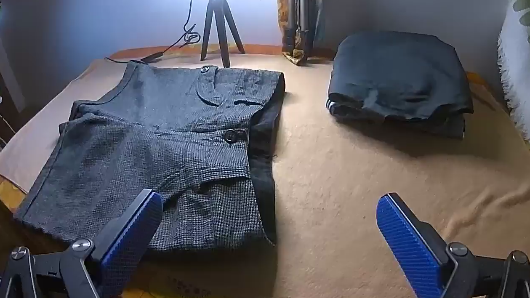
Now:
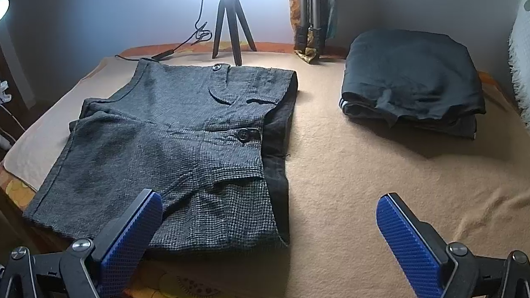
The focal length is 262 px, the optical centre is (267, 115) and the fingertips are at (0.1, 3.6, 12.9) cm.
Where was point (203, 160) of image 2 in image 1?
[189, 161]
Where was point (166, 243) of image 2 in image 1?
[153, 243]
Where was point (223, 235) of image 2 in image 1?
[210, 235]
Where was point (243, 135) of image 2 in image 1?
[230, 136]
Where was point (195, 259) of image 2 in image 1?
[182, 259]
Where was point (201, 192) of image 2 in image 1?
[188, 192]
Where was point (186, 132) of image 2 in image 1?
[174, 133]
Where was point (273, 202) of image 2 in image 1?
[260, 201]
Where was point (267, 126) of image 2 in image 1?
[253, 126]
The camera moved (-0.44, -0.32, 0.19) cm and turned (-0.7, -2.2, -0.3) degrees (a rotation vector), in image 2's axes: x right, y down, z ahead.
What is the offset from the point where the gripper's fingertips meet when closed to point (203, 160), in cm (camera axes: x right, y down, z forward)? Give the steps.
Match in image 1: (189, 161)
Lens distortion: small
With the camera's turn undone = (189, 161) rotated by (0.7, 2.2, 0.3) degrees = (200, 157)
Shift in x = 200 − 203 = -3 px, too small to triangulate
Estimated depth ≈ 28.9 cm
Right of the camera ≈ -7.3 cm
Down from the camera ≈ 5.2 cm
Offset = (right, down, depth) − fingertips = (-7.3, 5.2, 28.9) − (0.1, 3.6, 12.9) = (-7.4, 1.6, 16.0) cm
Between the fingers? no
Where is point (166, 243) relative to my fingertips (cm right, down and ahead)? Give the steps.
Match in image 1: (153, 243)
Lens distortion: too large to triangulate
Estimated depth ≈ 22.2 cm
Right of the camera ≈ -10.0 cm
Down from the camera ≈ 12.6 cm
Offset = (right, down, depth) − fingertips = (-10.0, 12.6, 22.2) − (0.1, 3.6, 12.9) = (-10.1, 9.0, 9.3) cm
Between the fingers? no
